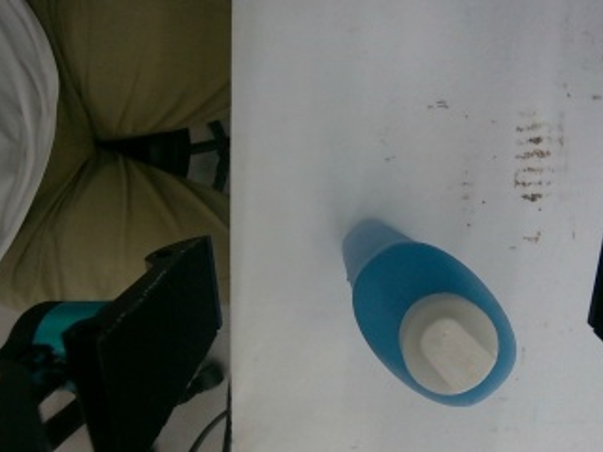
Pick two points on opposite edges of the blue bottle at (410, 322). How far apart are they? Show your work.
Real span ~ 4.9 cm
Opposite edges: (377, 356), (465, 268)
Span in pixels = sqrt((465 - 377)**2 + (356 - 268)**2) = 124 px
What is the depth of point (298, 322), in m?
0.32
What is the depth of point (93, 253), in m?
0.42
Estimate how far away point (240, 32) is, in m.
0.31
